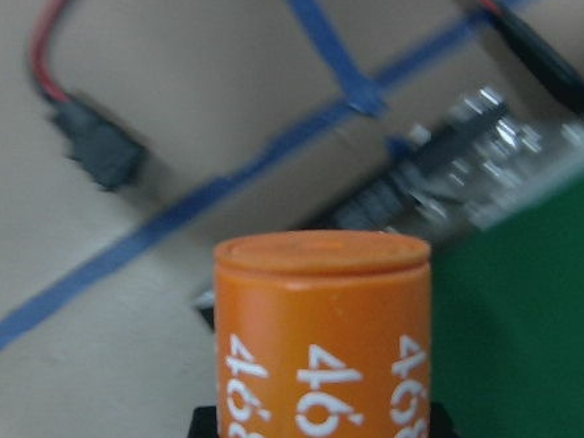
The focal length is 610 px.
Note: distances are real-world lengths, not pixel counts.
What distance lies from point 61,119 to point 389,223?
0.420 feet

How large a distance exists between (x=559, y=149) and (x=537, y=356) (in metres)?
0.064

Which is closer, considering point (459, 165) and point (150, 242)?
point (459, 165)

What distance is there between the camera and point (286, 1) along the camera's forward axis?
23.6 cm

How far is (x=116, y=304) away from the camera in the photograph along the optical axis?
0.242m

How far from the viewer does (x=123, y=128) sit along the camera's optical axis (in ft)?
0.766

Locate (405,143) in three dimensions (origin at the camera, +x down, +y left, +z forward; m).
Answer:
(-0.030, -0.045, 0.247)

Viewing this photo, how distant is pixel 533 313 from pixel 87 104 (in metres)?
0.173

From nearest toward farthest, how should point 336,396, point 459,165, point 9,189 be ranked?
point 336,396 < point 459,165 < point 9,189

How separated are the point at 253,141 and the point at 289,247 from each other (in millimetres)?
118

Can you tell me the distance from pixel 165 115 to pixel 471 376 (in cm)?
14.4

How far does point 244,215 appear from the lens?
0.242 metres

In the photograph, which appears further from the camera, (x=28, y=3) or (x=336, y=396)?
(x=28, y=3)

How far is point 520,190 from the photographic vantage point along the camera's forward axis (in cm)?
18.2

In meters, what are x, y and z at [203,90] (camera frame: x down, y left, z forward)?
(-0.050, 0.034, 0.236)

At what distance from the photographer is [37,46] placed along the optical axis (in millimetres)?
226

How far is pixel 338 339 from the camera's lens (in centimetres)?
11.3

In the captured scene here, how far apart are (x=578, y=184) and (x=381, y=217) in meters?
0.062

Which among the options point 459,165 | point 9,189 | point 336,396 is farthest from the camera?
point 9,189

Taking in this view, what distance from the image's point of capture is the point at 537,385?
19.2 centimetres

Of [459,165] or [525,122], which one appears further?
[525,122]

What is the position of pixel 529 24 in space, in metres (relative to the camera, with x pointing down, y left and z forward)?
(-0.078, -0.095, 0.247)

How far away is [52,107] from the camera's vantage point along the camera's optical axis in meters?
0.229
